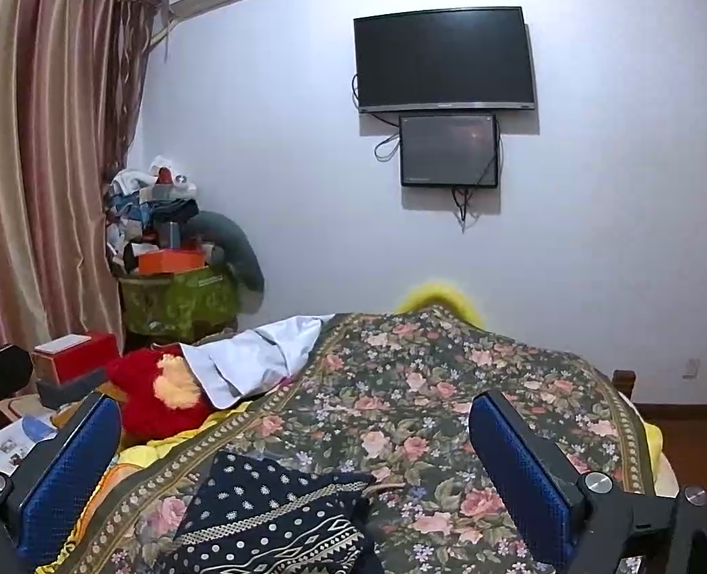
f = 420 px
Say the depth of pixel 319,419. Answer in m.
I'd estimate 0.74 m.
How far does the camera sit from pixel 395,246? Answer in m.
The depth is 1.80 m.
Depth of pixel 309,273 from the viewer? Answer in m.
The camera is 1.97 m from pixel 309,273.
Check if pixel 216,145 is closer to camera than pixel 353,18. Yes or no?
No
